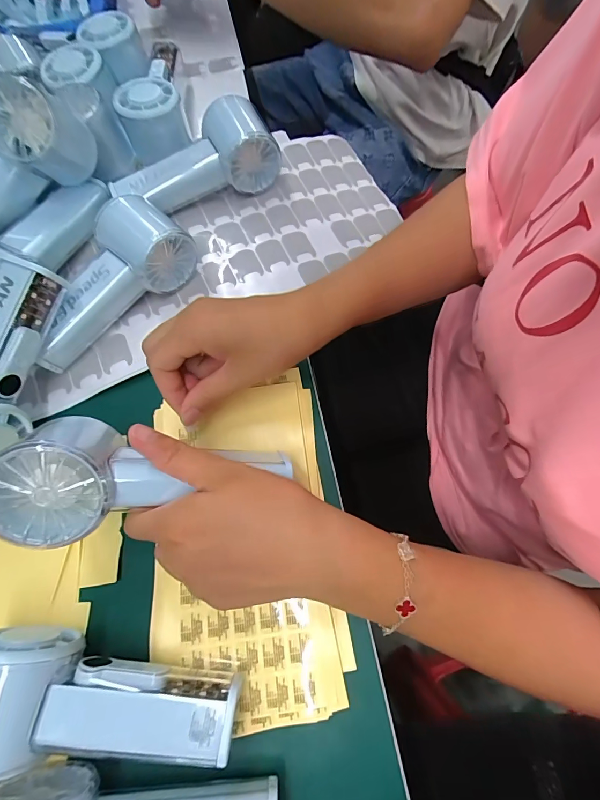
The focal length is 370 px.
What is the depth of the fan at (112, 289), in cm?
30.5
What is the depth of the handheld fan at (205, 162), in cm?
34.4
